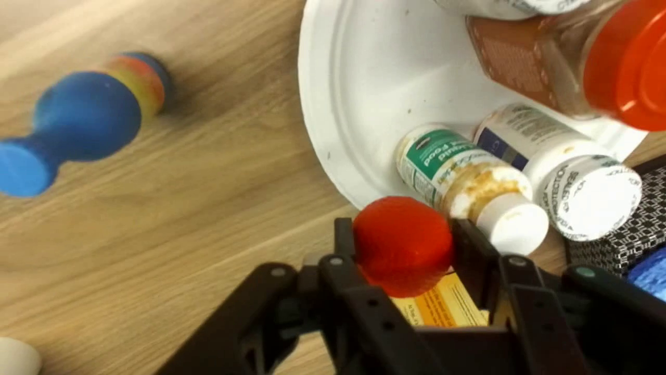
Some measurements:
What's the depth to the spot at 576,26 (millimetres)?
about 134 millimetres
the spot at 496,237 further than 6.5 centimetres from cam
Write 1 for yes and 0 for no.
1
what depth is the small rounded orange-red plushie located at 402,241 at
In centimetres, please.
about 14.7 centimetres
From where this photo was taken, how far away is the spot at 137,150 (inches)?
about 8.7 inches
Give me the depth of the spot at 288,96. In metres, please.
about 0.216 metres
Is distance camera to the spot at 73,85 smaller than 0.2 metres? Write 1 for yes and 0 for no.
1
